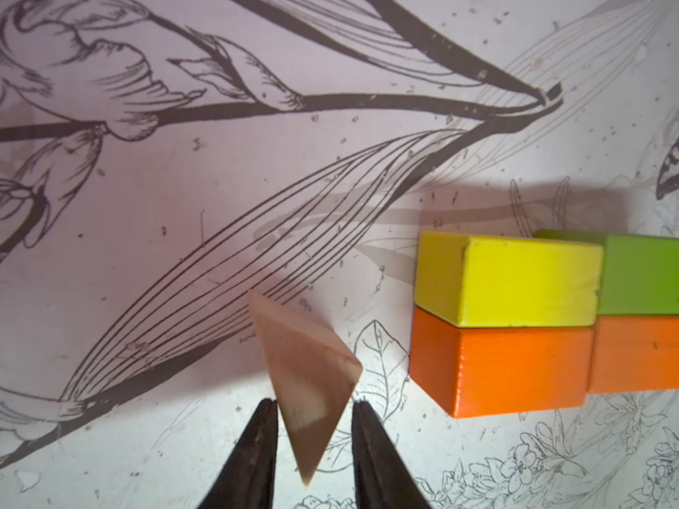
### How wide should I open the fingers to get around the yellow brick at x=487, y=281? A rough figure will do. Tell me briefly.
I'd estimate 3 cm.

### For this image, determine the depth of the green brick at x=657, y=272. A rough figure will do. Tell me briefly.
The green brick at x=657, y=272 sits about 12 cm away.

### the orange brick at x=487, y=370, width
A rough figure will do. Tell me briefly.
3 cm

